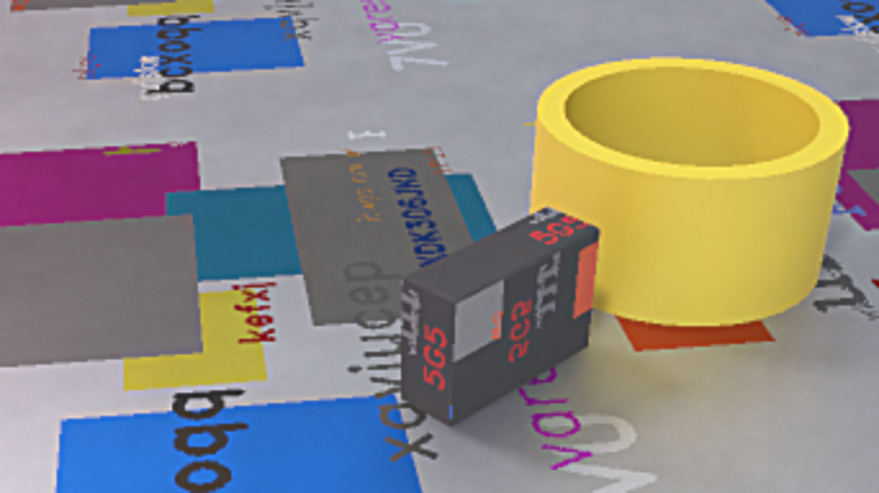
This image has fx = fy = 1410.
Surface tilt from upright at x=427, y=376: 0 degrees
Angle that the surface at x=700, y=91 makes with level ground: 90 degrees
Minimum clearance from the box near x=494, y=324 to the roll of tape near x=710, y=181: 19 mm
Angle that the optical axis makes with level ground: 28 degrees
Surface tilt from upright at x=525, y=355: 0 degrees
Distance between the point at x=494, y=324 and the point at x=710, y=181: 78 mm
